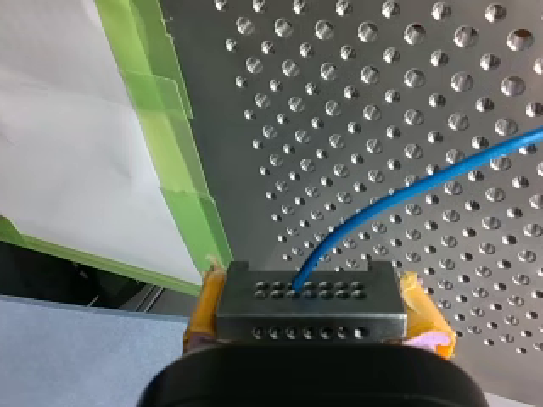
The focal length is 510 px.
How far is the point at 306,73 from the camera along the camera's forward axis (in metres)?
0.25

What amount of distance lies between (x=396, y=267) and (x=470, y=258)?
4.9 cm

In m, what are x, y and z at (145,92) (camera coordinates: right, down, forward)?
(-0.074, -0.065, 0.307)

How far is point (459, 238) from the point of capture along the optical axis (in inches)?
10.92

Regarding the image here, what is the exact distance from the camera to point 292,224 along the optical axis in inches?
13.16

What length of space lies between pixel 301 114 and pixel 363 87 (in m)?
0.04

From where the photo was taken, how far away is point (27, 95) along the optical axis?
0.38 m

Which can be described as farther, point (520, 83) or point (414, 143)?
point (414, 143)

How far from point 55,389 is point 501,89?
0.57 meters

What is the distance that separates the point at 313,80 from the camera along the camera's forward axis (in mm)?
248

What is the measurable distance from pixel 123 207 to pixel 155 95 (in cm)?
14.1

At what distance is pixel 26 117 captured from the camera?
404 mm

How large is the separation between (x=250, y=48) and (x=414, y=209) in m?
0.12

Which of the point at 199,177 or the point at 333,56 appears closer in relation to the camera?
the point at 333,56

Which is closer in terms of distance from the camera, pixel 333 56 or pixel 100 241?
pixel 333 56

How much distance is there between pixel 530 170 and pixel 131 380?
0.45m

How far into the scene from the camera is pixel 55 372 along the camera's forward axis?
1.866 feet

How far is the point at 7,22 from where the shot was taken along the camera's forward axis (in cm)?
33.1

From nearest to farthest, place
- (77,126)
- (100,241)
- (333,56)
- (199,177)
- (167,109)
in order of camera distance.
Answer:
1. (333,56)
2. (167,109)
3. (199,177)
4. (77,126)
5. (100,241)

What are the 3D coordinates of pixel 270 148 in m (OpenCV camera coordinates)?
(0.000, -0.031, 0.293)

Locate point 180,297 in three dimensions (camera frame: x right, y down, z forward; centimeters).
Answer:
(-19.3, 20.1, 109.6)

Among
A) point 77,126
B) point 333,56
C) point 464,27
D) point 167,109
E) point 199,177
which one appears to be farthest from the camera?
point 77,126

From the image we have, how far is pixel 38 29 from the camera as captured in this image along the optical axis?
320mm
